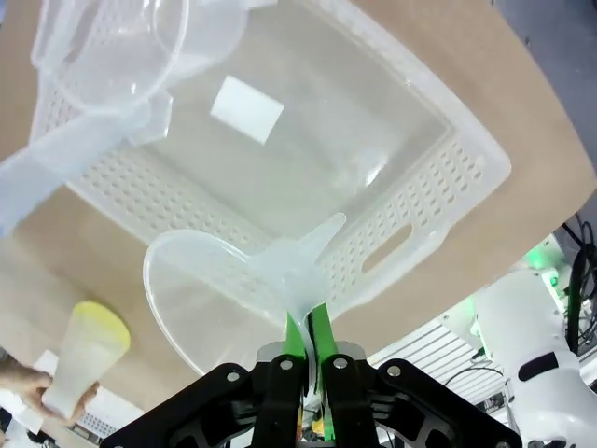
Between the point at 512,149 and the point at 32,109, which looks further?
the point at 32,109

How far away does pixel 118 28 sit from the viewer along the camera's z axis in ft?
0.689

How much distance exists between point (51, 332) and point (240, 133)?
0.580 meters

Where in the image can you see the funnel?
(211, 299)

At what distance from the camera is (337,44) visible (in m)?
0.218

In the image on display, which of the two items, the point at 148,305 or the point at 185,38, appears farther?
the point at 148,305

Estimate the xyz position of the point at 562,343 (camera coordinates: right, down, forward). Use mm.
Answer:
(352, 153, 336)

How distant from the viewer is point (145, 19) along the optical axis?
21.7 cm

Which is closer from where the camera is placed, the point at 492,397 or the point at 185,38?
the point at 185,38

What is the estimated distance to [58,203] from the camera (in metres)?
0.333

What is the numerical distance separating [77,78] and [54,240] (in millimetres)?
257

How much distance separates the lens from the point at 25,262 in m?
0.409

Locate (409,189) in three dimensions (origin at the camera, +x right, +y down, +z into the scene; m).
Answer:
(0.088, -0.031, 0.260)

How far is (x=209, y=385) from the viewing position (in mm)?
91

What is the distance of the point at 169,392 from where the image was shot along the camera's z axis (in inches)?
21.63

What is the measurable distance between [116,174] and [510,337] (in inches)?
20.35

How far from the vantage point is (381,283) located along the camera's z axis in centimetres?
23.1

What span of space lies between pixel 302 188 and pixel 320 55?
0.366 feet
